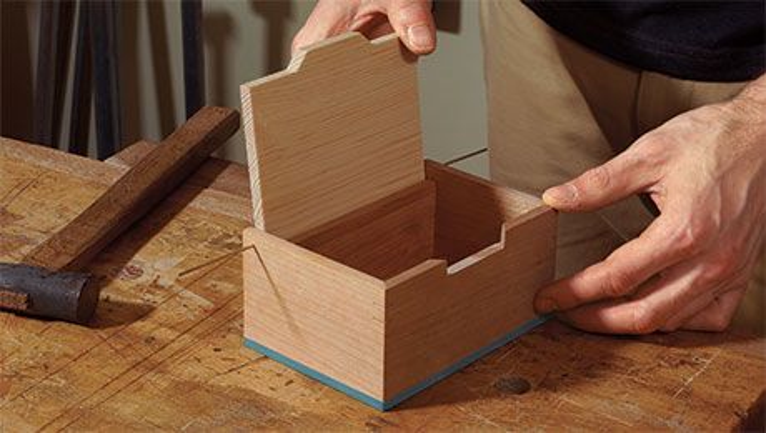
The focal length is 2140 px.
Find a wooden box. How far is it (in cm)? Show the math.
Location: (375, 230)
Edges: (292, 64), (448, 373)
Size in the image = sqrt((448 - 292)**2 + (373 - 64)**2) = 346 px
True size ~ 21.0 cm
Distance = focal length * true size / size in the image = 2140 * 21.0 / 346 = 129.9 cm
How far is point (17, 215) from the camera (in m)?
1.473
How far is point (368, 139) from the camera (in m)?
1.334
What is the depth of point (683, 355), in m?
1.329
